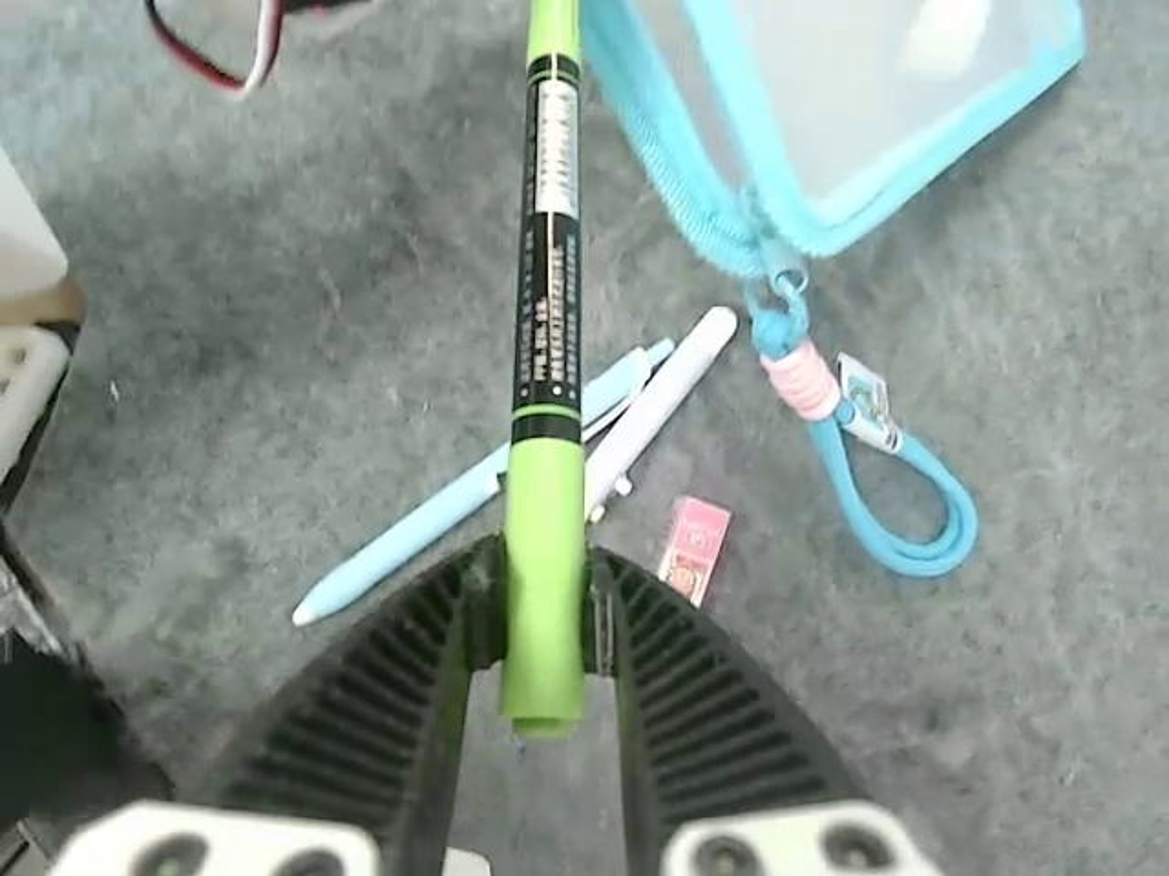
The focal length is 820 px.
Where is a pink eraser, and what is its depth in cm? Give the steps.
Position in the image: (695, 542)
Edges: (668, 543), (716, 559)
Size in pixels = √((716 − 668)² + (559 − 543)²) = 51 px
Real size ≈ 1.6 cm
Depth = focal length × real size ÷ size in pixels = 820 × 1.6 ÷ 51 = 25.7 cm
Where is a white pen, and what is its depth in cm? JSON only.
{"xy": [658, 404], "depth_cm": 26.7}
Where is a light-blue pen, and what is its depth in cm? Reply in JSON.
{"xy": [457, 499], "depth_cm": 25.6}
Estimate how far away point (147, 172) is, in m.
0.25
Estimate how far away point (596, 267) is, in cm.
27.4
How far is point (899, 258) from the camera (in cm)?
29.5
